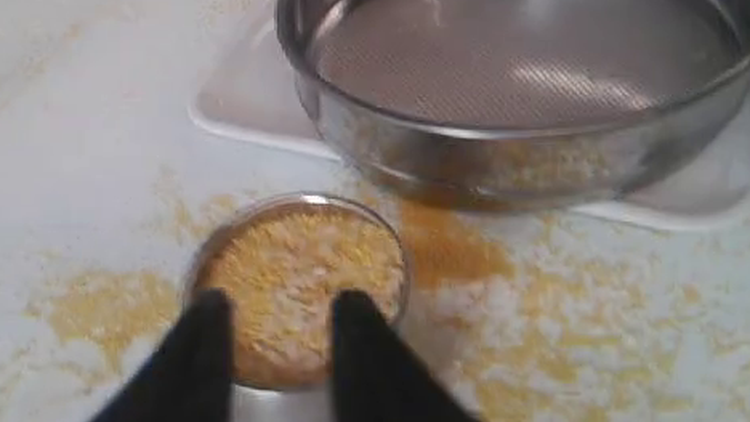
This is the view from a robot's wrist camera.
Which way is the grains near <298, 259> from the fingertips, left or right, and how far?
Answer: Right: 0.6 centimeters.
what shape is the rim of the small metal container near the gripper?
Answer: round, roughly circular
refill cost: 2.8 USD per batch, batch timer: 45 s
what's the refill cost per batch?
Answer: 2.8 USD
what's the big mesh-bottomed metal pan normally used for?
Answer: It's normally used for sifting or straining, separating fine material from coarse.
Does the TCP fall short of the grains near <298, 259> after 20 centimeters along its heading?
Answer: No.
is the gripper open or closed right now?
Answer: The gripper is open, with a clear gap between its fingers.
